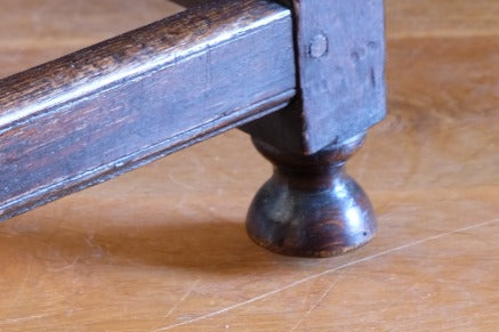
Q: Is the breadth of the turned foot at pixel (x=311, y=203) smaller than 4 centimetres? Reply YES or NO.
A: NO
